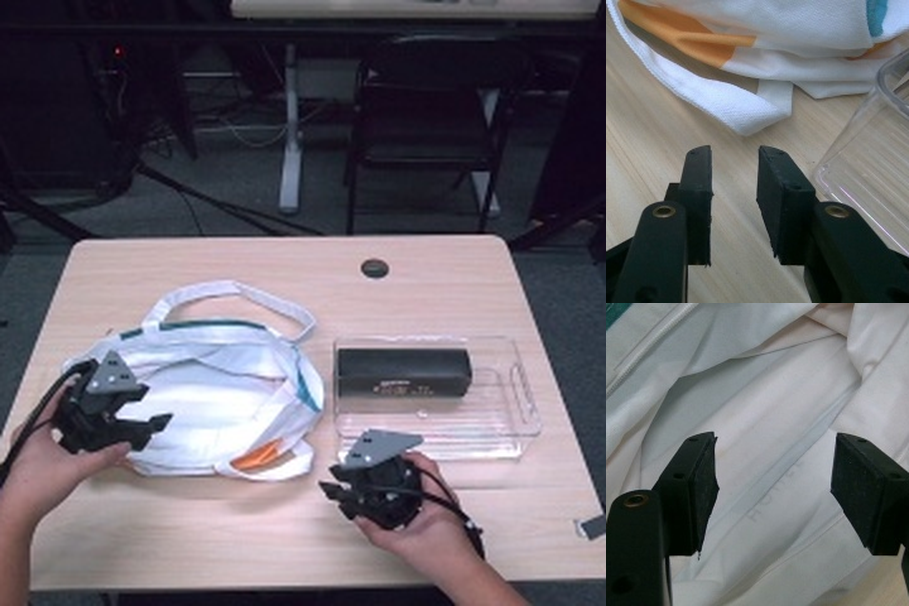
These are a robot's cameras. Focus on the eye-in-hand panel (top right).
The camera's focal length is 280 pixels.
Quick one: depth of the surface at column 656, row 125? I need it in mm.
164 mm
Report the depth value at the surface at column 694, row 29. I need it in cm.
15.3 cm
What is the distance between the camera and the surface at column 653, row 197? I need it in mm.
142 mm
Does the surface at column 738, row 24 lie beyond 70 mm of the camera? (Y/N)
Y
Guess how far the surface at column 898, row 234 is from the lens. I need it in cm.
15.2 cm
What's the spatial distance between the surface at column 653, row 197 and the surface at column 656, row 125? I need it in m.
0.047 m
